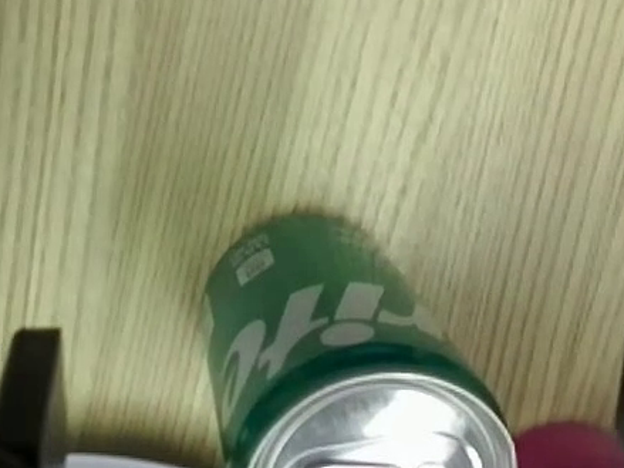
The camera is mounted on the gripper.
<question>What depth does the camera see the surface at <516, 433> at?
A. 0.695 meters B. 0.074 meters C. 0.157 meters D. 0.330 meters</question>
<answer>D. 0.330 meters</answer>
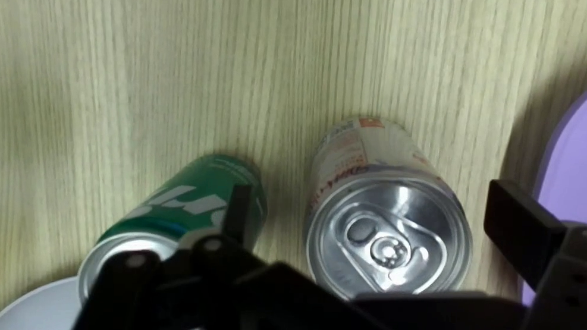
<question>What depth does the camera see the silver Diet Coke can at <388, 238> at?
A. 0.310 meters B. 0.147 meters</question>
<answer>B. 0.147 meters</answer>
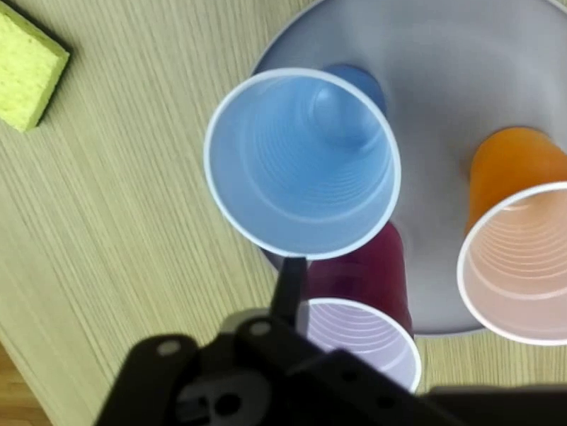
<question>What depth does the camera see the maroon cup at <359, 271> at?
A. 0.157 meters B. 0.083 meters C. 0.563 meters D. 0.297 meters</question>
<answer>D. 0.297 meters</answer>
